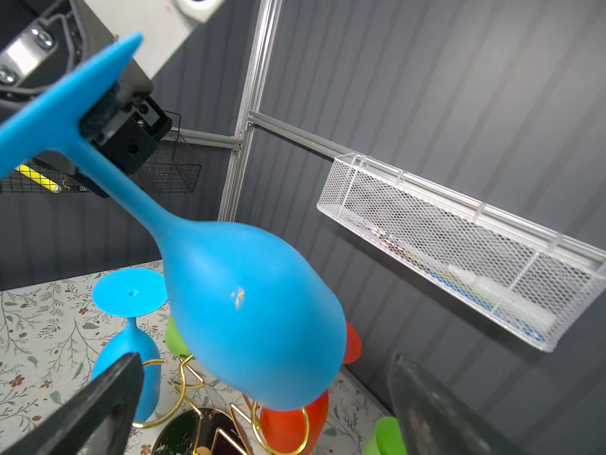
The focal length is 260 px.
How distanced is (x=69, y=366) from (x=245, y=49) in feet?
2.785

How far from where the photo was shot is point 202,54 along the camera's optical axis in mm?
645

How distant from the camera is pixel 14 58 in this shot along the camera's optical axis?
91 mm

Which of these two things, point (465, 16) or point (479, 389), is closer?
point (465, 16)

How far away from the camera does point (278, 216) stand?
0.813 metres

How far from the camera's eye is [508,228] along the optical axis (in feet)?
1.521

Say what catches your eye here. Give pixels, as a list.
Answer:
- glass [251,322]

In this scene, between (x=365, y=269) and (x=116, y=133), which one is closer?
(x=116, y=133)

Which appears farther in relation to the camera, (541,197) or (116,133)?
(541,197)

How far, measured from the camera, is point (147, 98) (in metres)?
0.152

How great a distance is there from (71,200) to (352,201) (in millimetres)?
672

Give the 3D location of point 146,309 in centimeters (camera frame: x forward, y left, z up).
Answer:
(24.1, 16.0, -7.9)

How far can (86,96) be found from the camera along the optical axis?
61 mm

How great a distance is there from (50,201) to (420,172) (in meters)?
0.839

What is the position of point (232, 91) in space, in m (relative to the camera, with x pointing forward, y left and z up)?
(0.761, 0.222, 0.397)

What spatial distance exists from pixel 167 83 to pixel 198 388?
67.9 cm

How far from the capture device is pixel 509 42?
0.447 metres

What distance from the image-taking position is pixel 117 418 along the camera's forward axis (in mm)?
71
